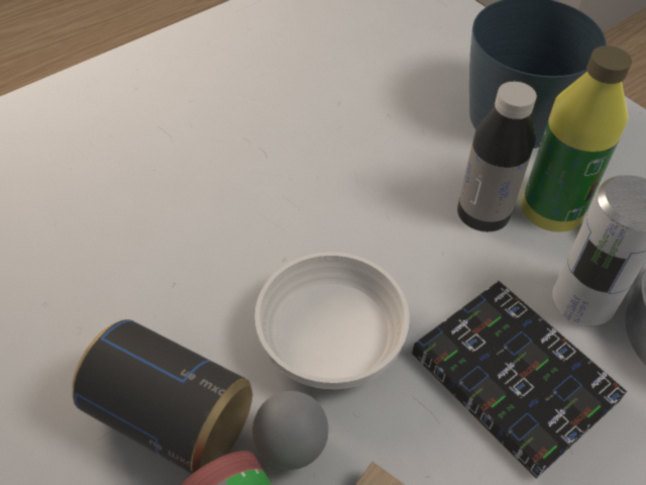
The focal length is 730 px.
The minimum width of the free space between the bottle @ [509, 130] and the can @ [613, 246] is 7.3 cm.
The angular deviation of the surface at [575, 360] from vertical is 90°.
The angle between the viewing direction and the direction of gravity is 38°.
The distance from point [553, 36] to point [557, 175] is 20.0 cm.
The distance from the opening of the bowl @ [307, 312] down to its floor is 2.5 cm.
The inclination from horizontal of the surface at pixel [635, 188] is 0°.
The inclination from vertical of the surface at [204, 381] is 74°.
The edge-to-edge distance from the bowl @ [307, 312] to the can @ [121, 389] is 2.8 cm.
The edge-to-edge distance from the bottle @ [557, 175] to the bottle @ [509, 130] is 1.2 cm.
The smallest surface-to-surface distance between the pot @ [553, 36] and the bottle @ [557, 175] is 3.5 cm.
